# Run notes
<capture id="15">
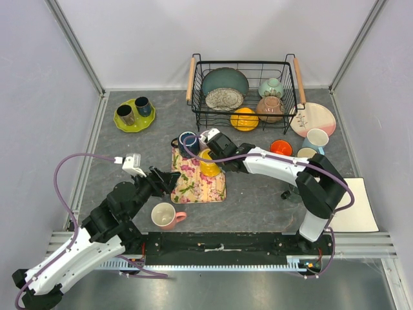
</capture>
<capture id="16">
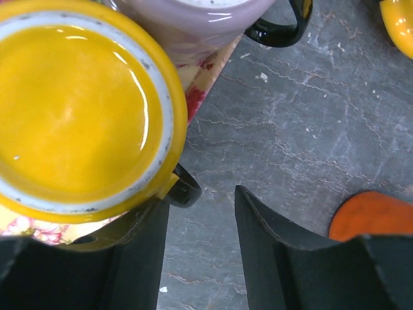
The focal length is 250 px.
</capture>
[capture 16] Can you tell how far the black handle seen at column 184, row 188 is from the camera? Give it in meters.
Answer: 0.123 m.
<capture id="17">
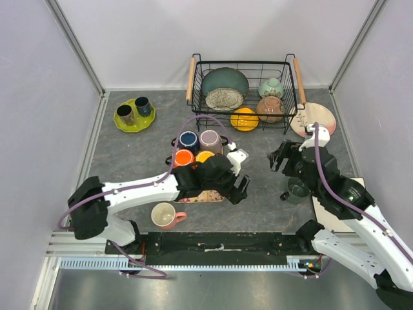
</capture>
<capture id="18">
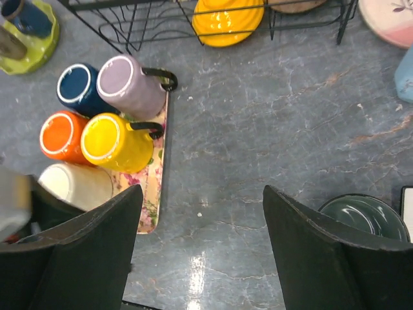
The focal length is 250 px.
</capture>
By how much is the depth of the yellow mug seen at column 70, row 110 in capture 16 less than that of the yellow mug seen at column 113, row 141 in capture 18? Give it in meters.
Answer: 0.287 m.
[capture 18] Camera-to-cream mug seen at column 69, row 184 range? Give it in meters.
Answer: 0.383 m.
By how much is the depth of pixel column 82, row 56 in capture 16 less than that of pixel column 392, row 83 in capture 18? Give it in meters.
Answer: 0.270 m.
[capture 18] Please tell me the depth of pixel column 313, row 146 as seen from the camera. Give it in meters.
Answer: 0.369 m.
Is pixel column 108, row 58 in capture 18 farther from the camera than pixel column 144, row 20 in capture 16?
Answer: Yes.
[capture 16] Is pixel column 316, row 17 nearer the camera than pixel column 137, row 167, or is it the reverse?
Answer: Pixel column 137, row 167.
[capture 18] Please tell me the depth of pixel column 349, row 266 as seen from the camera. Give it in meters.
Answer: 0.061 m.
